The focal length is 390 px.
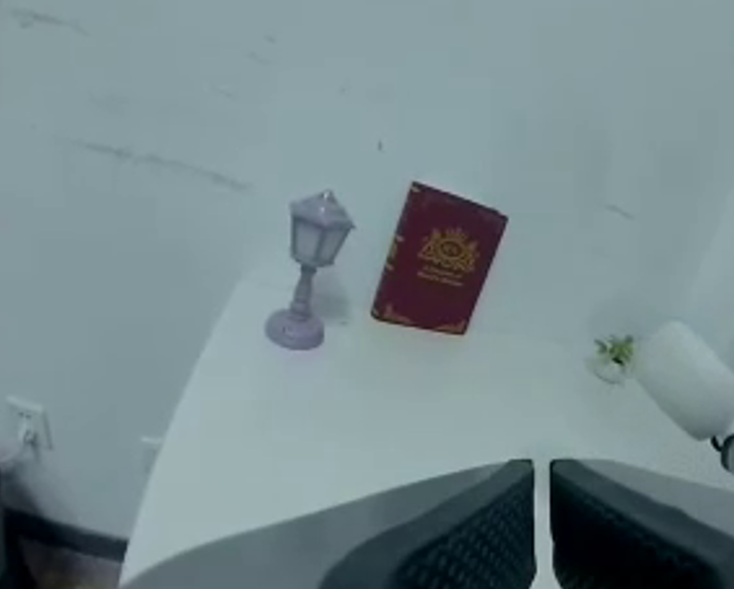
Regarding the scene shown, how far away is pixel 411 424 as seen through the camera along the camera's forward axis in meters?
0.421

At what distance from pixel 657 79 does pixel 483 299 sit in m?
0.544

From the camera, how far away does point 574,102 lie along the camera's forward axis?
545mm

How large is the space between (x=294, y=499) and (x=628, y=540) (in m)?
0.293

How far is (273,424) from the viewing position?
38.3 centimetres

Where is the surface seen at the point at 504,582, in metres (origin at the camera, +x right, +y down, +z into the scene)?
(0.027, 0.070, 0.079)

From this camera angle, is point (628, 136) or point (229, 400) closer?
point (229, 400)

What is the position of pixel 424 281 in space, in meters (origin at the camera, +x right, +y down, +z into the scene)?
(0.086, -0.020, 0.614)

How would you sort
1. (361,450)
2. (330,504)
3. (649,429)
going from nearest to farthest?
(330,504) → (361,450) → (649,429)

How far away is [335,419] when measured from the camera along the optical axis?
1.339 feet

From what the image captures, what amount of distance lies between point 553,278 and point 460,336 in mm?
211

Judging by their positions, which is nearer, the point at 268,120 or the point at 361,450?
the point at 361,450

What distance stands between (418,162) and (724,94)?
69.5 cm

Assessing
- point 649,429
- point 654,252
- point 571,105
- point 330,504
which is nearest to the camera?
point 330,504

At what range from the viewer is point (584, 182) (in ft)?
1.964

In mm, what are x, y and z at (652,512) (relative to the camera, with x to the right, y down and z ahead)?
(51, 45, 57)

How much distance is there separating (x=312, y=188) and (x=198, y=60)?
23.5 centimetres

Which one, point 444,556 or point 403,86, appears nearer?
point 444,556

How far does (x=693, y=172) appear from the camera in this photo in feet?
1.961

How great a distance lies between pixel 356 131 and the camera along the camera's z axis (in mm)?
559

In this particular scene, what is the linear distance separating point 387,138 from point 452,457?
0.438m

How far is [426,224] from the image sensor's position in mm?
580

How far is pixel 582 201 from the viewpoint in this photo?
2.011 ft
